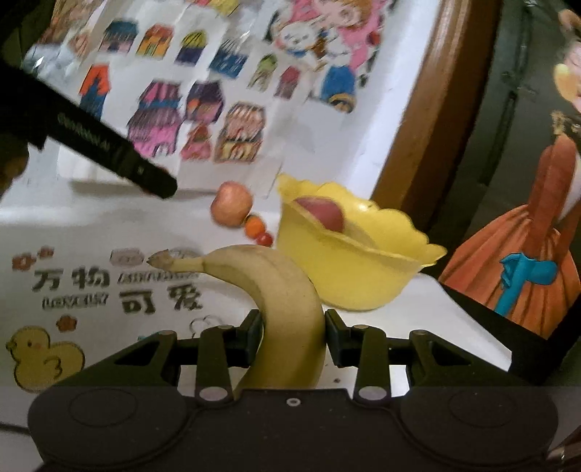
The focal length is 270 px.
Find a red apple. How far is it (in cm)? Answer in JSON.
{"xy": [323, 208], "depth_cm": 28.5}
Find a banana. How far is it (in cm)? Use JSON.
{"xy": [289, 359], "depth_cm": 10.8}
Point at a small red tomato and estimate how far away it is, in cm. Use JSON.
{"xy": [265, 238], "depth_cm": 37.4}
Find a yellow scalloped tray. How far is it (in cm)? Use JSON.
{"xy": [360, 269], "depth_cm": 24.7}
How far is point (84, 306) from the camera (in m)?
0.18
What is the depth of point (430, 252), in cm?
30.3
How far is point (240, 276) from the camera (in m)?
0.15
